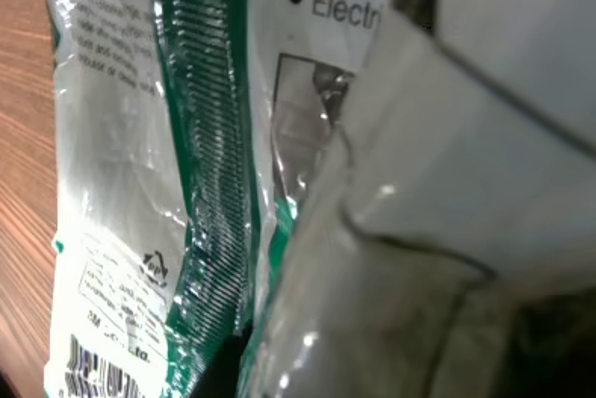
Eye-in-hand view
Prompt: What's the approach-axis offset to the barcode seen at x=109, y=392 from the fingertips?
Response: 27 millimeters forward.

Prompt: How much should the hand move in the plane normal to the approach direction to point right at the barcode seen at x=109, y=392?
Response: 44 millimeters left, 40 millimeters down.

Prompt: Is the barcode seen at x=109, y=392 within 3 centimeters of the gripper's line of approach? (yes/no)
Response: No

